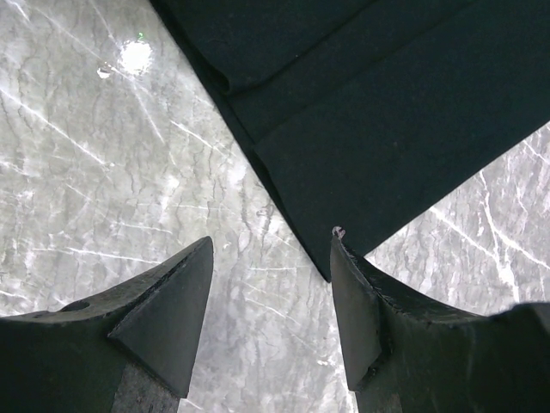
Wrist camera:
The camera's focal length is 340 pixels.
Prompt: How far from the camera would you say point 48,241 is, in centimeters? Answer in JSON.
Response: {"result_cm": 21.6}

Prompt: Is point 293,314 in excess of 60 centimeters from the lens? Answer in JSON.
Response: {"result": false}

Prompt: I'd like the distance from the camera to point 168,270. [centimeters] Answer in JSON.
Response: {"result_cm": 10.5}

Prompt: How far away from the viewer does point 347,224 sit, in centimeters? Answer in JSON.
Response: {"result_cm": 25.8}

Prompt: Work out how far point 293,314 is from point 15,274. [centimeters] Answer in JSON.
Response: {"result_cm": 19.0}

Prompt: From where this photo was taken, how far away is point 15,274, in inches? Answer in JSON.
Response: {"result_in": 8.4}

